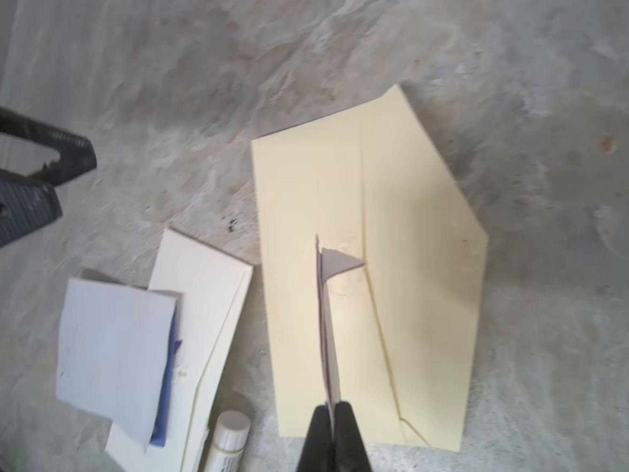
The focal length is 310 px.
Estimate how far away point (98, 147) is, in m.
0.374
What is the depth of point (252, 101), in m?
0.282
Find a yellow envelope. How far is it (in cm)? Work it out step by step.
Position in the image: (418, 281)
Edges: (264, 282), (486, 263)
Size in the image = √((486 − 264)² + (282 − 263)²) = 223 px
Actual size ≈ 16.0 cm
Distance = focal length × actual size ÷ size in the image = 310 × 16.0 ÷ 223 = 22.2 cm
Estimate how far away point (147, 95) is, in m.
0.345
